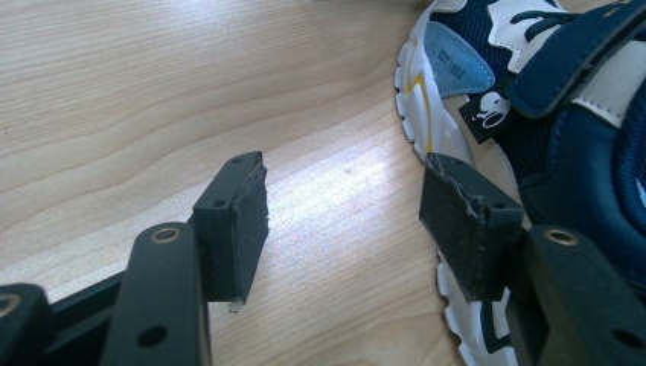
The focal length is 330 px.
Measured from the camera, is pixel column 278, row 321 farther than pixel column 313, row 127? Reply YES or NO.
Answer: NO
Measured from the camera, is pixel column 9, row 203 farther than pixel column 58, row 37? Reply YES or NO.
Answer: NO
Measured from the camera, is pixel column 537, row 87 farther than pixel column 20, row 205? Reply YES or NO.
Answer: NO
